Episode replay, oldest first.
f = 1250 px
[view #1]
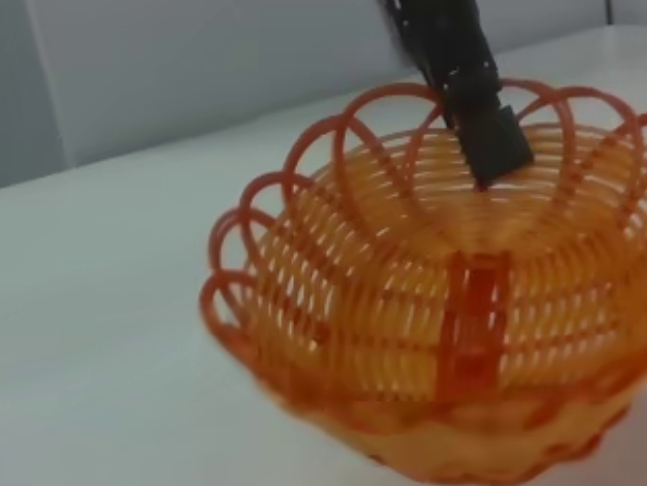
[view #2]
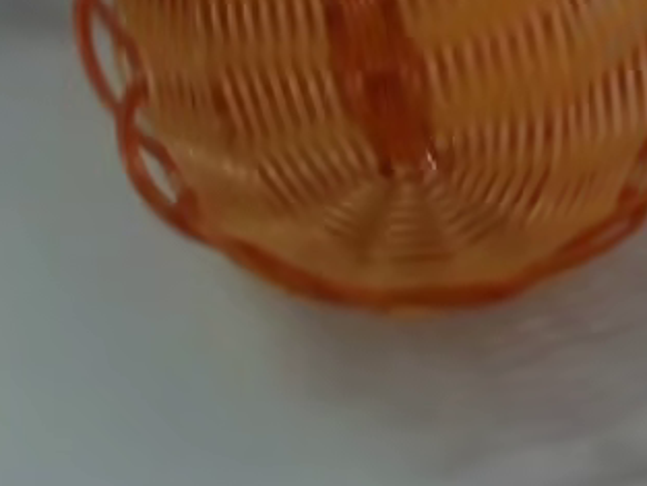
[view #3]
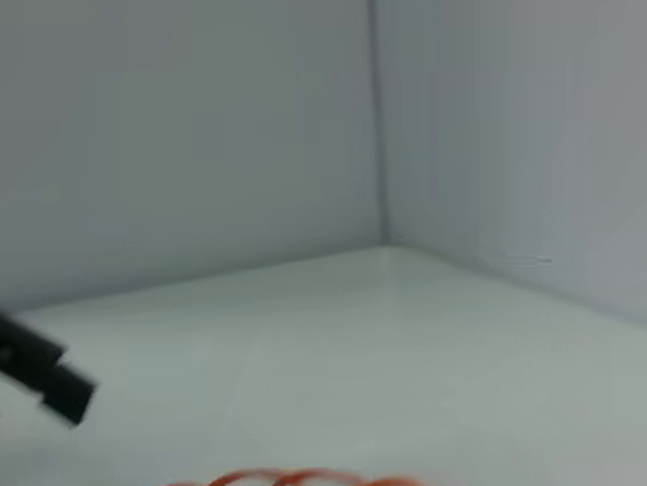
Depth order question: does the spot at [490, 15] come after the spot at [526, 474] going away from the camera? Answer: Yep
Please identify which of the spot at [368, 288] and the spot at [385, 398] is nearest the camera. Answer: spot at [385, 398]
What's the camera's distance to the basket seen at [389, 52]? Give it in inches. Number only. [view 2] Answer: 11.6
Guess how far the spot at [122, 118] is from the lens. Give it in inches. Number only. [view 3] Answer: 35.2
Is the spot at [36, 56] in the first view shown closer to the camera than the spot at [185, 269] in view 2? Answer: Nope
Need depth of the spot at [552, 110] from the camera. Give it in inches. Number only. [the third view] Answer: 31.8
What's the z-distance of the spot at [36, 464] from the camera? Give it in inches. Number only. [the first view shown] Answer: 17.0
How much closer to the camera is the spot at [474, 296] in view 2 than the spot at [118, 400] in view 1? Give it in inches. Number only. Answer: 9.4
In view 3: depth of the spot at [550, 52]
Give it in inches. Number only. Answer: 31.5
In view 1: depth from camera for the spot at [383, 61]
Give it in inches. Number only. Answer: 34.8
